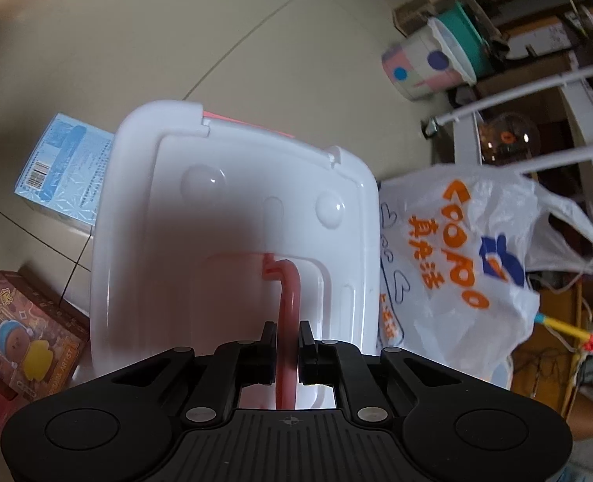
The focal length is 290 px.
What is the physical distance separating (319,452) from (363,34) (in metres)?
0.800

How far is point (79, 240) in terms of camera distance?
0.236 metres

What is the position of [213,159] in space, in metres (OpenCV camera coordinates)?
(-0.048, -0.049, 0.163)

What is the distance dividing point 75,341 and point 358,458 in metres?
0.234

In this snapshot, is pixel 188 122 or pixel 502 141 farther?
pixel 502 141

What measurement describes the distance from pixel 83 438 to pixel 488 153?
0.704 m

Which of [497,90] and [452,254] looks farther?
[497,90]

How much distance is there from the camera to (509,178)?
32.6 cm

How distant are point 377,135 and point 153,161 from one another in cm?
48.1

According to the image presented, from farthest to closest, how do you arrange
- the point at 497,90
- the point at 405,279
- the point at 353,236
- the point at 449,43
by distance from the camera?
1. the point at 497,90
2. the point at 449,43
3. the point at 405,279
4. the point at 353,236

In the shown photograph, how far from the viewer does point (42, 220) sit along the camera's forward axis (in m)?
0.212

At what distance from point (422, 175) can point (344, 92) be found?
22.7 cm

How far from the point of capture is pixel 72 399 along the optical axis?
0.047 meters

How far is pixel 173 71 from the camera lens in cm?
31.3

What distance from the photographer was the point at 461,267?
31.3 centimetres

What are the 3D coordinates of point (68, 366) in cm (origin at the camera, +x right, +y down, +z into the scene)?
(-18.4, 9.8, 16.6)

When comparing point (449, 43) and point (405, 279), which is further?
point (449, 43)

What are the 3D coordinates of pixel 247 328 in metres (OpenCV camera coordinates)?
(-0.026, 0.046, 0.149)

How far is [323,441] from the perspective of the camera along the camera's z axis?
0.047 metres

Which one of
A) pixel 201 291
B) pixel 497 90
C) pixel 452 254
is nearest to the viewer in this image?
pixel 201 291

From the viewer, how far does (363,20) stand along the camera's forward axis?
0.607 meters

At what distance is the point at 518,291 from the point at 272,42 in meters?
0.516

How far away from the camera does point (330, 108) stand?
465 mm
